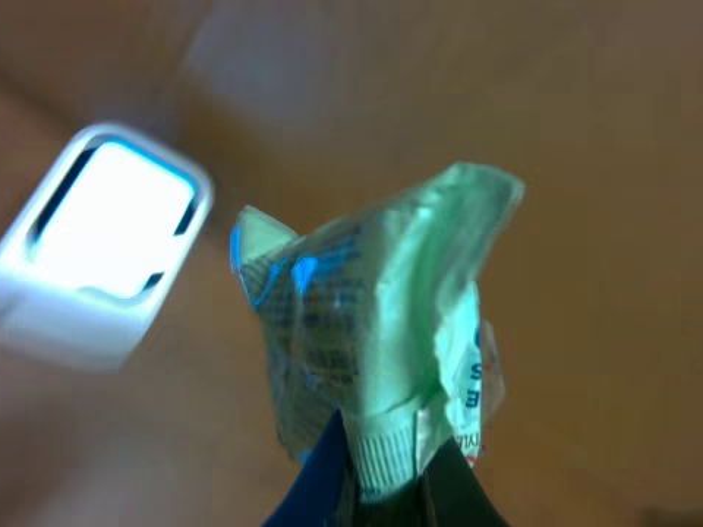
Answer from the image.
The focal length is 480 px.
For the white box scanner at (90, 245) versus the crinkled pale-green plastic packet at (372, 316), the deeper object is the white box scanner.
